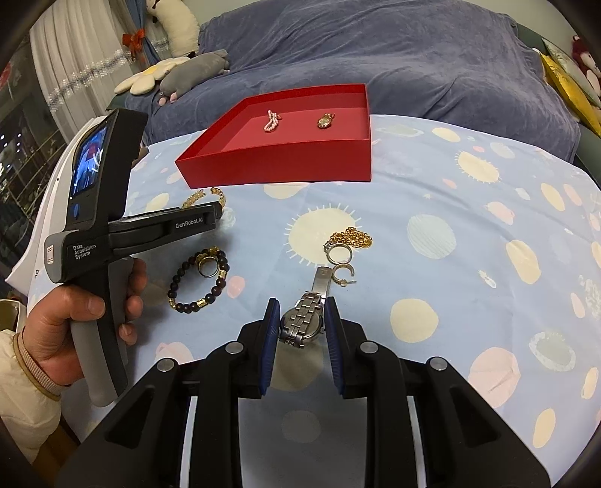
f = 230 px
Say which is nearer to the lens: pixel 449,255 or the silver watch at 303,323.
the silver watch at 303,323
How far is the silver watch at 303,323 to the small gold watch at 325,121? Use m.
0.315 metres
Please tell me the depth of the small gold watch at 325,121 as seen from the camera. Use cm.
32.7 centimetres
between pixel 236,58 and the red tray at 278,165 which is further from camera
pixel 236,58
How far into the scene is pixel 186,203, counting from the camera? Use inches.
10.7 inches
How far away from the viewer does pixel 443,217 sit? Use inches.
7.3 inches
